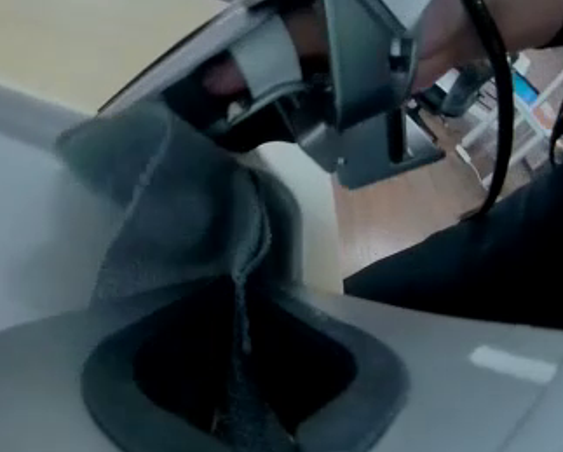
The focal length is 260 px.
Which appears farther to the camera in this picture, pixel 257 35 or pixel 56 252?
pixel 56 252

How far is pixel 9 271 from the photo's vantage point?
0.254 ft

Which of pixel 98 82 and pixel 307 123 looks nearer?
pixel 307 123

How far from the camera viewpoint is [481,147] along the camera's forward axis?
3.24 metres

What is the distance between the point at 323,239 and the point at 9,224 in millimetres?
173

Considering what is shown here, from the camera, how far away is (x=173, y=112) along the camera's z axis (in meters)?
0.08

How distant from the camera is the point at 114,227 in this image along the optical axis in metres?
0.11

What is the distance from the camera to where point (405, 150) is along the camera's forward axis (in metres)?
0.13

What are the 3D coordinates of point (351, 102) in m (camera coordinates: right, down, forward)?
(0.023, -0.038, 0.076)

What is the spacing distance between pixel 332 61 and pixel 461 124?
438.6 cm

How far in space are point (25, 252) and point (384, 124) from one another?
169mm

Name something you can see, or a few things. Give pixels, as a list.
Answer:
- dark grey cloth [176,208]

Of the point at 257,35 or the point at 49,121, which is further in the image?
the point at 49,121

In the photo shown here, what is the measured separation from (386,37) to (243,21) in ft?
0.14

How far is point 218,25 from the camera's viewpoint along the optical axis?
0.223 feet

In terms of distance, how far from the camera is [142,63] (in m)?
0.17

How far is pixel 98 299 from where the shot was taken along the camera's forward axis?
0.355 feet

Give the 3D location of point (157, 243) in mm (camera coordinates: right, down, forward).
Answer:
(-56, 10, 114)
